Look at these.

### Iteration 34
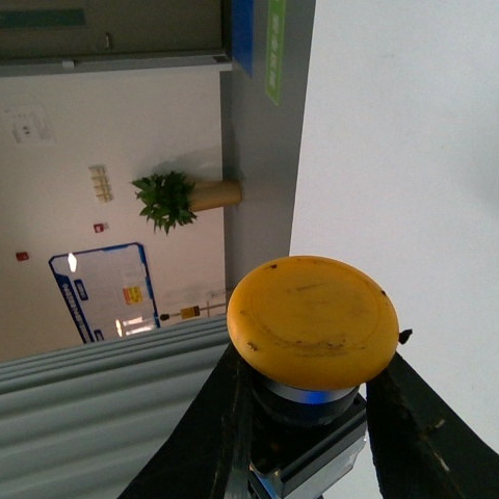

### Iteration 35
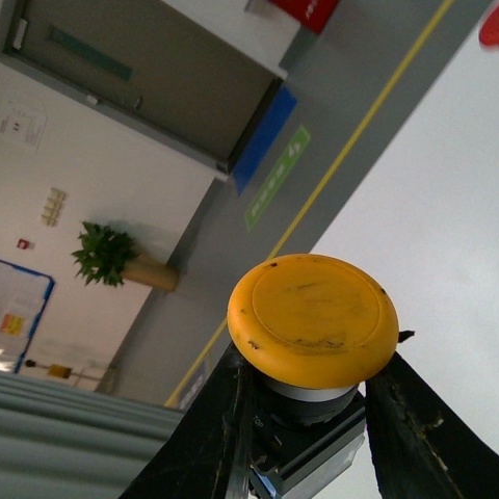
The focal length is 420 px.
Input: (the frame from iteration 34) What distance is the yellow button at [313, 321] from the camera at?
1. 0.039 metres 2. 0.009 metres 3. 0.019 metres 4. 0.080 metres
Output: 4. 0.080 metres
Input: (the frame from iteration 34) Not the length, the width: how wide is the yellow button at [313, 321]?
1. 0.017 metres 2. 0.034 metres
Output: 2. 0.034 metres
